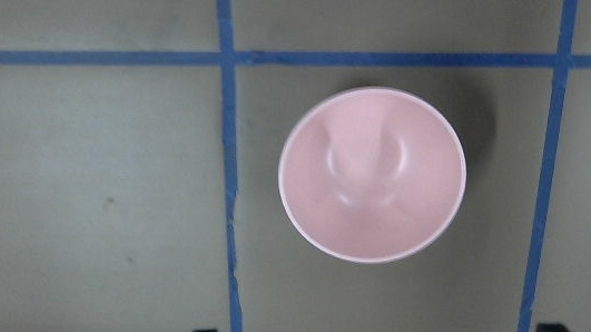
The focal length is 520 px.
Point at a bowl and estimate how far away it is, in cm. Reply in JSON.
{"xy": [372, 162], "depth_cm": 38.4}
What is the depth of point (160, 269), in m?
0.41
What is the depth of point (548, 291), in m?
0.42
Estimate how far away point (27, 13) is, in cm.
35.3
